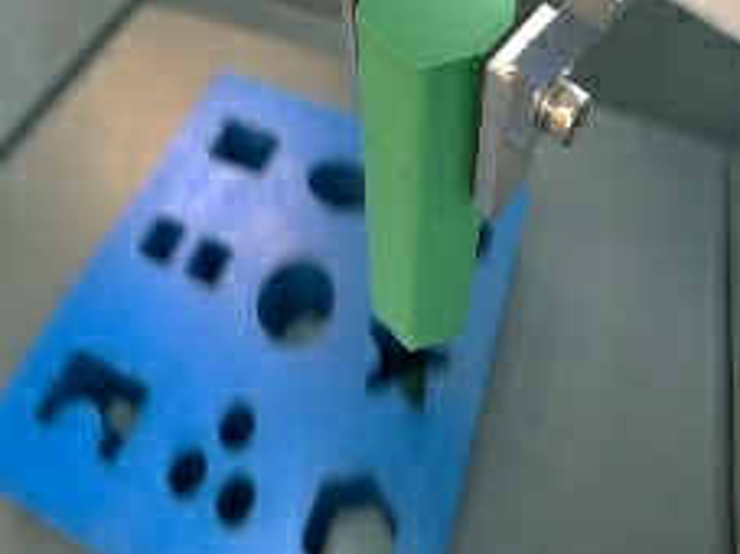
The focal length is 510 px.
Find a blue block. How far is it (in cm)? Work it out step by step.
Pixel: (203, 412)
Edge pixels: (87, 271), (463, 467)
Apparent size = sqrt((463 - 87)^2 + (467 - 271)^2) = 424 px
True size: about 22.5 cm
Depth = focal length * true size / apparent size = 510 * 22.5 / 424 = 27.1 cm
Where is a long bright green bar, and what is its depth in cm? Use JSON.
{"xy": [431, 14], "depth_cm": 11.8}
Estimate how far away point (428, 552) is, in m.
0.225
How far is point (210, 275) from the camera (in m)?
0.313
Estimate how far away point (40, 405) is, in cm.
25.5
